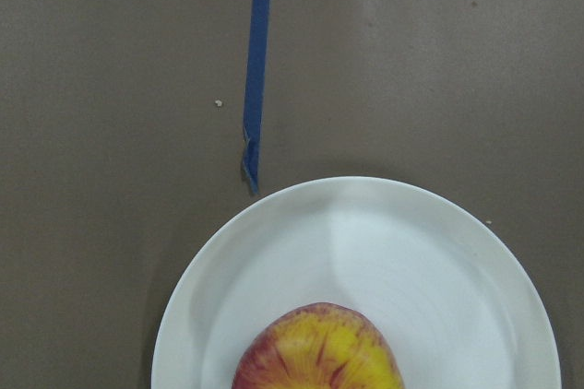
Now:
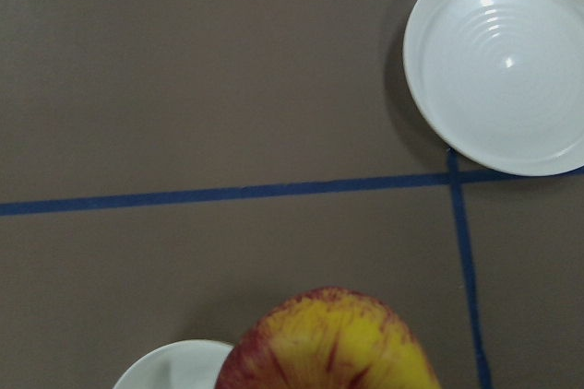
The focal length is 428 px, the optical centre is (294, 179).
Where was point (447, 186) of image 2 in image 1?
out of view
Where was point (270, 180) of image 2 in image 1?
out of view
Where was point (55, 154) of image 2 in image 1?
out of view
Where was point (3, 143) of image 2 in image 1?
out of view
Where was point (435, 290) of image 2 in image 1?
out of view
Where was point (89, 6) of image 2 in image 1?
out of view
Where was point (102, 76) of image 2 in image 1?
out of view
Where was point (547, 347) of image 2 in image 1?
out of view
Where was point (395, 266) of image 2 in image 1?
out of view
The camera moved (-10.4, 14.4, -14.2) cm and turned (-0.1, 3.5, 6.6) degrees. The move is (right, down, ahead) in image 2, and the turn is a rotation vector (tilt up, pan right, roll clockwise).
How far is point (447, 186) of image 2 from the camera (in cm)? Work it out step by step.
Match in image 1: out of view, so can't triangulate
Estimated depth ≈ 34.6 cm
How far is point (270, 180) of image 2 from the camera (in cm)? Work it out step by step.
Match in image 1: out of view, so can't triangulate
Estimated depth ≈ 34.2 cm
